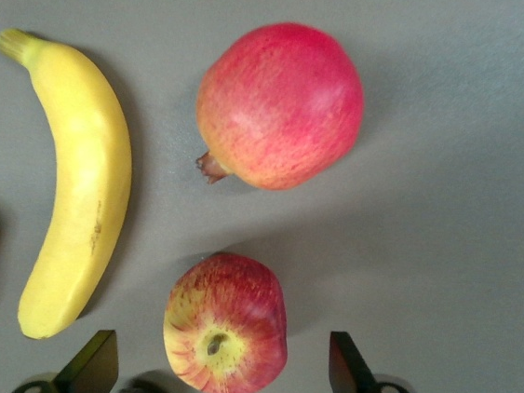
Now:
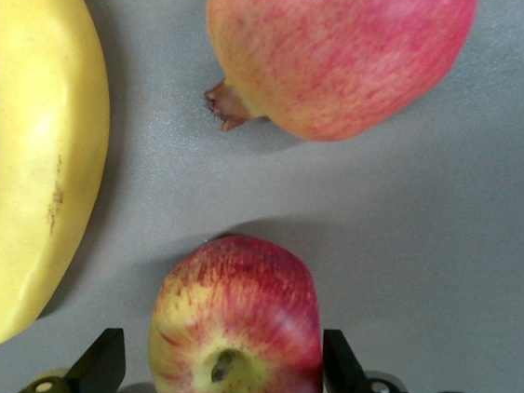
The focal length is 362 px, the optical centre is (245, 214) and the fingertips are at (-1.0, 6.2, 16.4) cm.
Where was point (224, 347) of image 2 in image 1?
[215, 330]
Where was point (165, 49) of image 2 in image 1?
[170, 121]
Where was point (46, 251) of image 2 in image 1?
[87, 267]
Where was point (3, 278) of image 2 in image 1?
[57, 287]
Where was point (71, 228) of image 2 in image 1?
[105, 250]
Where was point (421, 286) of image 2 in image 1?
[366, 291]
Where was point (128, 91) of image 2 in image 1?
[145, 150]
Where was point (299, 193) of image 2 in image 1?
[269, 221]
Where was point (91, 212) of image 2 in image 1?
[118, 237]
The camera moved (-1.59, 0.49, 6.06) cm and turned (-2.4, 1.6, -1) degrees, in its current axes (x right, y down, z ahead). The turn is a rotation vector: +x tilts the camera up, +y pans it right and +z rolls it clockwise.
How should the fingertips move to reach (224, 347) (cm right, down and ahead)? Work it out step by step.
In image 1: (215, 330)
Lens distortion: small
Without the rotation = (215, 330) rotated by (2.4, -1.6, 1) degrees = (203, 313)
Parallax in y = 313 − 347 = -34 px
Pixels from centre = 313 − 214 = 99 px
Depth = (focal length × move down − pixels from centre × move ahead) ÷ parallax = (362 × 0.49 − 99 × 6.06) ÷ (-34) = (177.38 − 599.94) ÷ (-34) = -422.56 ÷ (-34) = 12.4 cm
Right of the camera = (x − centre x) × depth ÷ focal length = (224 − 245) × 12.4 ÷ 362 = -0.7 cm
Down from the camera = (y − centre y) × depth ÷ focal length = (347 − 214) × 12.4 ÷ 362 = 4.6 cm
Offset = (right, down, depth) − fingertips = (-0.7, 4.6, 12.4) − (-1.0, 6.2, 16.4) = (0.3, -1.6, -4.0) cm
Is that point where the fingertips would close? no
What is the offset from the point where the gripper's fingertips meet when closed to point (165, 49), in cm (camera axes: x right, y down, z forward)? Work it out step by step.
In image 1: (170, 121)
Lens distortion: small
Without the rotation = (170, 121) rotated by (2.4, -1.6, 1) degrees = (160, 103)
Parallax in y = 103 − 49 = 54 px
Pixels from centre = 103 − 214 = -111 px
Depth = (focal length × move down − pixels from centre × move ahead) ÷ parallax = (362 × 0.49 − (-111) × 6.06) ÷ 54 = (177.38 − (-672.66)) ÷ 54 = 850.04 ÷ 54 = 15.7 cm
Right of the camera = (x − centre x) × depth ÷ focal length = (165 − 245) × 15.7 ÷ 362 = -3.5 cm
Down from the camera = (y − centre y) × depth ÷ focal length = (49 − 214) × 15.7 ÷ 362 = -7.2 cm
Offset = (right, down, depth) − fingertips = (-3.5, -7.2, 15.7) − (-1.0, 6.2, 16.4) = (-2.5, -13.4, -0.7) cm
Is that point where the fingertips would close? no
